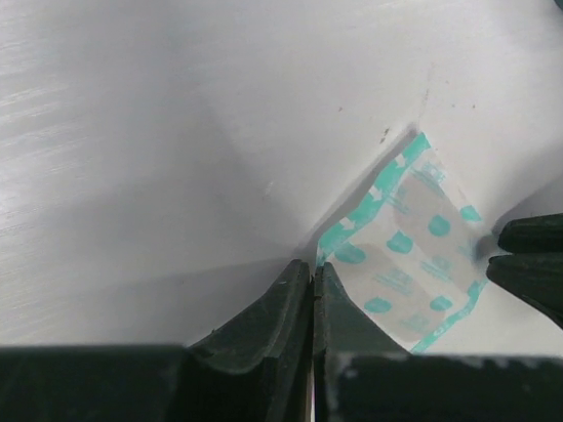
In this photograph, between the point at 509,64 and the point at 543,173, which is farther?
the point at 543,173

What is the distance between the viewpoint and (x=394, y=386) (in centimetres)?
3.1

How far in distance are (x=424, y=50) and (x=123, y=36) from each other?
0.09 meters

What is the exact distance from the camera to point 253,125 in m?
0.13

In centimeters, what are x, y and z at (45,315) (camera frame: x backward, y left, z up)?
(-13.0, 6.5, -2.9)

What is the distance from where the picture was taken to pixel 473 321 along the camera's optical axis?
0.20 meters

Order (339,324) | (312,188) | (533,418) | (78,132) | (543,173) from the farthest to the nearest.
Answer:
(543,173)
(312,188)
(78,132)
(339,324)
(533,418)

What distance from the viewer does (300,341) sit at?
0.10 m

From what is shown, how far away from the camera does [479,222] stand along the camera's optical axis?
0.17 metres

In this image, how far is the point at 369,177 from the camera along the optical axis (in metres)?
0.15

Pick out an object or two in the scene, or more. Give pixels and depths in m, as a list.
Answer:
- wrapper (411, 254): 0.167 m

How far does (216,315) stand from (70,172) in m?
0.06

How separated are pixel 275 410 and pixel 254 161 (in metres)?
0.08

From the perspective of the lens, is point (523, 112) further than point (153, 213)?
Yes

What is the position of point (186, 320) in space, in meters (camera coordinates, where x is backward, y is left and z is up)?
(-0.145, 0.030, -0.035)

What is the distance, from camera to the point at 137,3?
0.11 m

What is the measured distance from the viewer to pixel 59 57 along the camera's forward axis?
0.350 ft

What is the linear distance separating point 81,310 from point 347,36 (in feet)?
0.36
